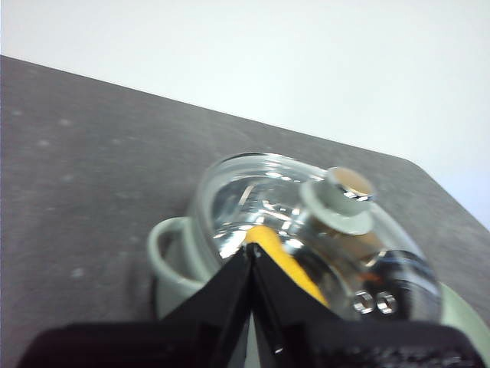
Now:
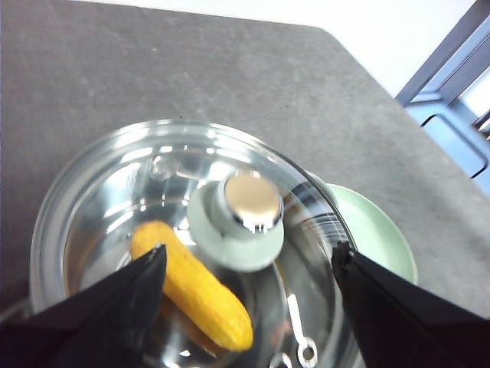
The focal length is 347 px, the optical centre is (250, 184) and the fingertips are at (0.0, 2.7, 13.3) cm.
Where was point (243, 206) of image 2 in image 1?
[346, 184]
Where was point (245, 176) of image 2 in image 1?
[348, 172]
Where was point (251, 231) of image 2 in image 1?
[350, 199]
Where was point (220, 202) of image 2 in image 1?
[330, 179]
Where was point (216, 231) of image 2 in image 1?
[322, 204]
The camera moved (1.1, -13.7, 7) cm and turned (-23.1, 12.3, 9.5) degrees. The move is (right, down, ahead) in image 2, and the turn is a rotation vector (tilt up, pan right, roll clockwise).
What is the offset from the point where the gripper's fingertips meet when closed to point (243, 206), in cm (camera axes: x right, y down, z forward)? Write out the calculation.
Same point in image 1: (346, 184)
Lens distortion: small
Without the rotation = (346, 184) rotated by (23.1, -12.3, -9.5) degrees = (260, 28)
Parallax in y = 28 - 206 = -178 px
Pixels from centre = 28 - 184 = -156 px
Depth = (focal length × move down - pixels from centre × move ahead) / parallax = (347 × (-13.7) - (-156) × 7) / (-178) = (-4753.9 - (-1092)) / (-178) = -3661.9 / (-178) = 20.6 cm
Right of the camera = (x - centre x) × depth / focal length = (243 - 250) × 20.6 / 347 = -0.4 cm
Down from the camera = (y - centre y) × depth / focal length = (206 - 184) × 20.6 / 347 = 1.3 cm
Offset = (right, down, depth) - fingertips = (-0.4, 1.3, 20.6) - (0.0, 2.7, 13.3) = (-0.4, -1.4, 7.3) cm
Between the fingers? no
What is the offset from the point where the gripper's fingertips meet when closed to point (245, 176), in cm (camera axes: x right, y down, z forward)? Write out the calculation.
Same point in image 1: (348, 172)
Lens distortion: small
Without the rotation = (348, 172) rotated by (23.1, -12.3, -9.5) degrees = (261, 13)
Parallax in y = 13 - 176 = -163 px
Pixels from centre = 13 - 184 = -171 px
Depth = (focal length × move down - pixels from centre × move ahead) / parallax = (347 × (-13.7) - (-171) × 7) / (-163) = (-4753.9 - (-1197)) / (-163) = -3556.9 / (-163) = 21.8 cm
Right of the camera = (x - centre x) × depth / focal length = (245 - 250) × 21.8 / 347 = -0.3 cm
Down from the camera = (y - centre y) × depth / focal length = (176 - 184) × 21.8 / 347 = -0.5 cm
Offset = (right, down, depth) - fingertips = (-0.3, -0.5, 21.8) - (0.0, 2.7, 13.3) = (-0.3, -3.2, 8.5) cm
Between the fingers? no
